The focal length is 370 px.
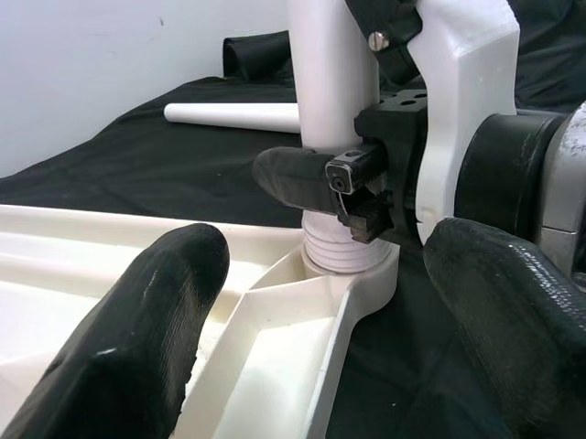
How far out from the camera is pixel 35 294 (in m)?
0.230

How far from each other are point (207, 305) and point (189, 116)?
0.380 metres

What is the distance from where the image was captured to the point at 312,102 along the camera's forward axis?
0.493ft

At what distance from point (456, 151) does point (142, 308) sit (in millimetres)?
95

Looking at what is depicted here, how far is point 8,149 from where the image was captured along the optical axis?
1.377ft

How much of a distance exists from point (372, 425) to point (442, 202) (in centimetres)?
10.3

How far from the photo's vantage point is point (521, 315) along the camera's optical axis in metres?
0.065

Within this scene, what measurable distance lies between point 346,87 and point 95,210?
265 mm

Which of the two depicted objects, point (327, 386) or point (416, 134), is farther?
point (327, 386)

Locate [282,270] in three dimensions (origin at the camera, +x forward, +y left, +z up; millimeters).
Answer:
(195, 8, -27)

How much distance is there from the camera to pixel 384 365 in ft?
0.591

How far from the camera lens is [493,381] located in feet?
0.235

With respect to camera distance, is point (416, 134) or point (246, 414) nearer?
point (416, 134)

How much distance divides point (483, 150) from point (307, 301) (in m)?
0.105

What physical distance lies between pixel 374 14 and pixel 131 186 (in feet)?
1.000

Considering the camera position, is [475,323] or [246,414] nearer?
[475,323]

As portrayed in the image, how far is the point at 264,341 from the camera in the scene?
177mm

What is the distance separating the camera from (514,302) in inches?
2.61

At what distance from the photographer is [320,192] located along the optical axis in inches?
5.75

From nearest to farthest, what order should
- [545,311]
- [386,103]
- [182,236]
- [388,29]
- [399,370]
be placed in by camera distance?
[545,311], [182,236], [388,29], [386,103], [399,370]

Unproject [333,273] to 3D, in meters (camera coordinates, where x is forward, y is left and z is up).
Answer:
(0.184, -0.018, -0.027)

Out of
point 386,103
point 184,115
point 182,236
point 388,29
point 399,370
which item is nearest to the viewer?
point 182,236

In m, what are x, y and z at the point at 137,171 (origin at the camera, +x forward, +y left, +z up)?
(0.377, 0.163, 0.048)
